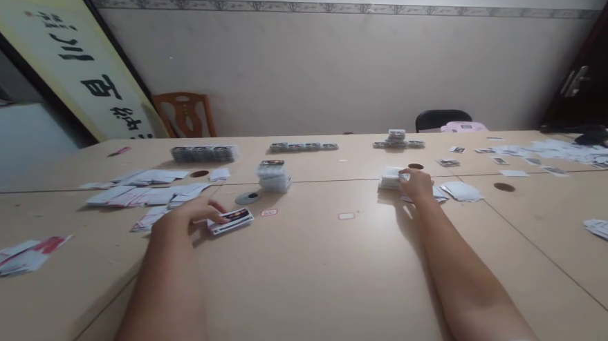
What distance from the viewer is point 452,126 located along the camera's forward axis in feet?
4.523

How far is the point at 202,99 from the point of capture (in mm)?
2188

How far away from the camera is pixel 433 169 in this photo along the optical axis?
2.190 ft

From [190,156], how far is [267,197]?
0.432 metres

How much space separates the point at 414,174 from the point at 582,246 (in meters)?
0.369

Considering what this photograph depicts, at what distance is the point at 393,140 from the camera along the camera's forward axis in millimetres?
862

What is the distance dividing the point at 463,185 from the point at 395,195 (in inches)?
8.70

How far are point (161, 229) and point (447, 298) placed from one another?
17.13 inches

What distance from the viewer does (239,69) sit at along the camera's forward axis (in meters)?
2.124

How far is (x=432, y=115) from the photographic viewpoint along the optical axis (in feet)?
4.812

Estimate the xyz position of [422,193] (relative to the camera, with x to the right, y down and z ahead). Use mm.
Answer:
(246, 67, 420)

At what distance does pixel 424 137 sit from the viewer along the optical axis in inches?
37.71

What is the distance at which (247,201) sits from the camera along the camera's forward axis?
63.4 centimetres

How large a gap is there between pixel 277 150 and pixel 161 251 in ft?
2.109

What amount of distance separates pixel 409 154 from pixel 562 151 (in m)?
0.655

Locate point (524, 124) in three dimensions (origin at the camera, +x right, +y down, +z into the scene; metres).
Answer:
(2.339, -0.650, 1.833)

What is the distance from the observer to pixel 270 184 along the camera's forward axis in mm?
626

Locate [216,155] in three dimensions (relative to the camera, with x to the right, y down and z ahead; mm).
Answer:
(-307, -73, 896)
